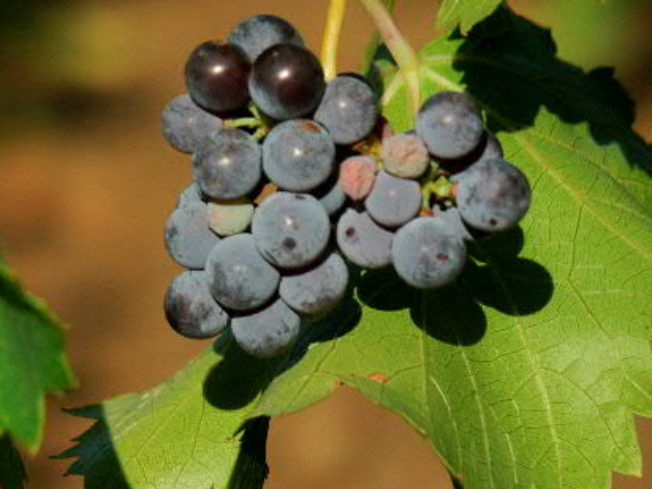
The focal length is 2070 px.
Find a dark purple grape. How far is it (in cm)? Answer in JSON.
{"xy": [492, 195], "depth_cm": 38.1}
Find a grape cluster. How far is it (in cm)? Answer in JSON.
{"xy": [314, 189], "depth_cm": 38.5}
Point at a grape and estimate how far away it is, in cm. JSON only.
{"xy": [241, 274], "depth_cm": 38.8}
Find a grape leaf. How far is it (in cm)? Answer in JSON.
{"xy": [477, 337], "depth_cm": 44.8}
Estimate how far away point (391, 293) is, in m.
0.442
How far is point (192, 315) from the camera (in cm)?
40.0
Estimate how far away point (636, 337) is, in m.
0.454
